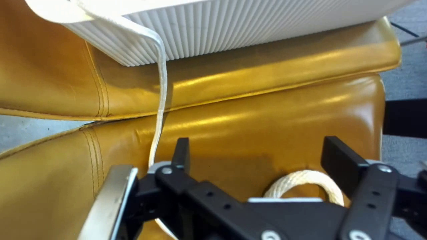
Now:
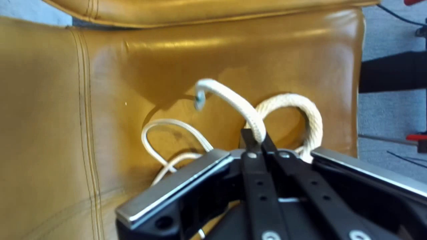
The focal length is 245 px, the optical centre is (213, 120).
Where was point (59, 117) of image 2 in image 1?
[72, 225]
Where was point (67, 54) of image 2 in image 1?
[80, 160]
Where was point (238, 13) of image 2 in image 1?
[247, 91]
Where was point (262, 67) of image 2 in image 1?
[275, 143]
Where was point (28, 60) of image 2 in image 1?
[41, 184]
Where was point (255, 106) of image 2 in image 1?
[269, 187]
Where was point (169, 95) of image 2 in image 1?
hidden
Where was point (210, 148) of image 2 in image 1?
hidden
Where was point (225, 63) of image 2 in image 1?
[236, 141]
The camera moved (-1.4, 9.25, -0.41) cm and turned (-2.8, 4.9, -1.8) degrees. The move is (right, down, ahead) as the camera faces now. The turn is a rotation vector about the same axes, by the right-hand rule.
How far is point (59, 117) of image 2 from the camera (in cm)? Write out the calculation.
Match in image 1: (72, 225)
Lens distortion: small
Corrected for the turn = (72, 225) rotated by (2.8, -4.9, 1.8) degrees = (43, 212)
Disparity in y = 212 − 117 = 95 px
Pixels from centre = 212 − 120 = 92 px
Depth = (focal length × move down − pixels from centre × move ahead) / disparity = (245 × 9.25 − 92 × (-0.41)) / 95 = (2266.25 − (-37.72)) / 95 = 2303.97 / 95 = 24.3 cm
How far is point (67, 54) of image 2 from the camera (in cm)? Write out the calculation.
Match in image 1: (80, 160)
Lens distortion: small
Corrected for the turn = (80, 160) rotated by (2.8, -4.9, 1.8) degrees = (51, 145)
Disparity in y = 145 − 54 = 91 px
Pixels from centre = 145 − 120 = 25 px
Depth = (focal length × move down − pixels from centre × move ahead) / disparity = (245 × 9.25 − 25 × (-0.41)) / 91 = (2266.25 − (-10.25)) / 91 = 2276.5 / 91 = 25.0 cm
